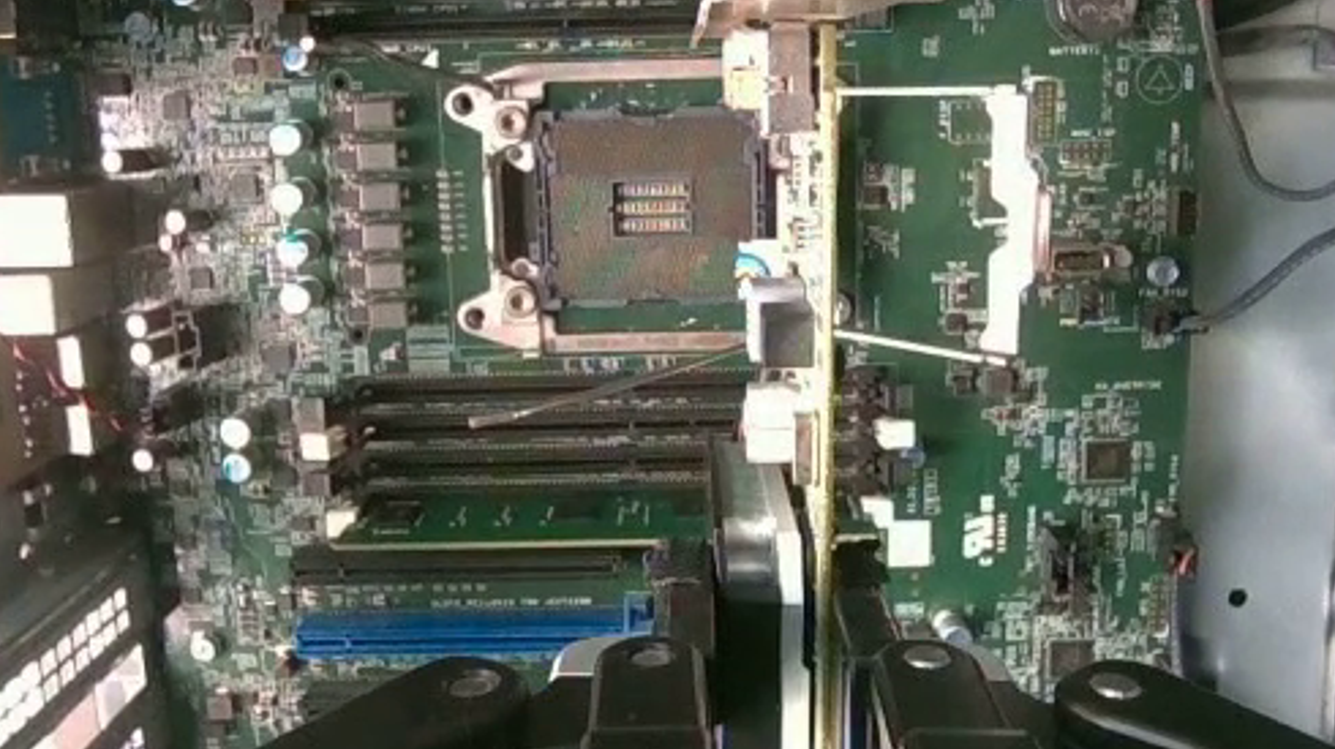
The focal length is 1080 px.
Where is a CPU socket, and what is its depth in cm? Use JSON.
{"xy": [630, 205], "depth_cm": 27.9}
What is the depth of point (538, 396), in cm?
28.6
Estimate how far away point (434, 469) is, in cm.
28.7
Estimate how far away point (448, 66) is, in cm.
27.4
